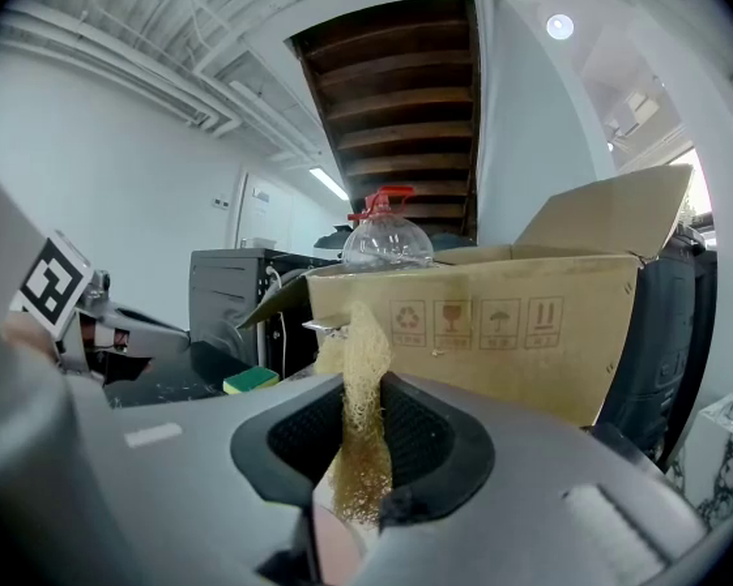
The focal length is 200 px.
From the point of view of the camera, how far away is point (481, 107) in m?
0.90

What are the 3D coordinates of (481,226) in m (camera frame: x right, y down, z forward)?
(1.106, -0.624, 1.668)

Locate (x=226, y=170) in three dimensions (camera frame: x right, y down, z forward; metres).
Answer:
(-1.690, -1.442, 1.810)

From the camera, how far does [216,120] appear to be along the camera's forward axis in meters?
1.26

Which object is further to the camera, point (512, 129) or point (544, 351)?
point (512, 129)

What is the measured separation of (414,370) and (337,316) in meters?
0.14

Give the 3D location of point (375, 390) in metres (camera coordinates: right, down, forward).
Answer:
(0.005, 0.052, 0.101)

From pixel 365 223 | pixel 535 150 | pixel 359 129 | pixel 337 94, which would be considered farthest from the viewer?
pixel 359 129

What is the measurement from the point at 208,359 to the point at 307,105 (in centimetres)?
210.9

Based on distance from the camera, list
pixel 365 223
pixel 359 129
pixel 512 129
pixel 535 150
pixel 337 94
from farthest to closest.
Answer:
pixel 359 129
pixel 337 94
pixel 512 129
pixel 535 150
pixel 365 223

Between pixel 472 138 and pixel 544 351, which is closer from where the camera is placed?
pixel 544 351

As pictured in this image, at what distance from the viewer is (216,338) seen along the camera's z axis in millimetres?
670

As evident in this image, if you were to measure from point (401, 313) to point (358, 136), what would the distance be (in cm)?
179.9

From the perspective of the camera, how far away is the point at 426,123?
119.2 centimetres

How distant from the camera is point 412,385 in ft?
0.29

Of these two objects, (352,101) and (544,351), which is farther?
(352,101)

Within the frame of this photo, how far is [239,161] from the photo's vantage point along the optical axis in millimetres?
1929

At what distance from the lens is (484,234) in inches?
62.34

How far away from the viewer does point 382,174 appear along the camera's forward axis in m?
1.64

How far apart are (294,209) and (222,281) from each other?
9.531ft

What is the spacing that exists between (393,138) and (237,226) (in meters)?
2.07

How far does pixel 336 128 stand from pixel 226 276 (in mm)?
1598

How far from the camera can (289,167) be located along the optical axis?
2492 mm
